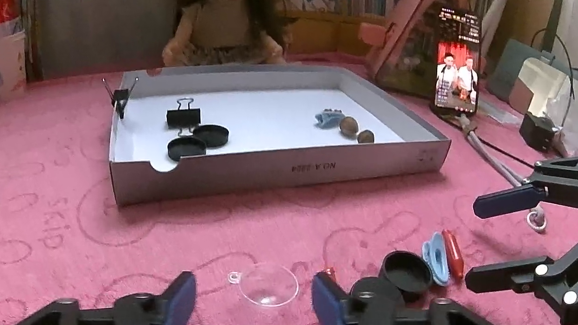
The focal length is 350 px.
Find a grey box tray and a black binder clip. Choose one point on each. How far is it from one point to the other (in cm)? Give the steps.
Grey box tray: pixel (266, 106), depth ≈ 40.5 cm
Black binder clip: pixel (178, 119), depth ≈ 33.4 cm
Gap across the image ≈ 9.4 cm
Depth gap = 40.5 − 33.4 = 7.1 cm
Total distance = √(gap across the image² + depth gap²) = √(9.4² + 7.1²) = 11.8 cm
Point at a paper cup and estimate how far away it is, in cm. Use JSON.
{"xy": [2, 55], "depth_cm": 37.3}
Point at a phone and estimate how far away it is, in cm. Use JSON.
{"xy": [458, 28], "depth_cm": 41.8}
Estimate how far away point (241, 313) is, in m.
0.177
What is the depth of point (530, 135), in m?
0.418
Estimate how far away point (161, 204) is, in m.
0.242
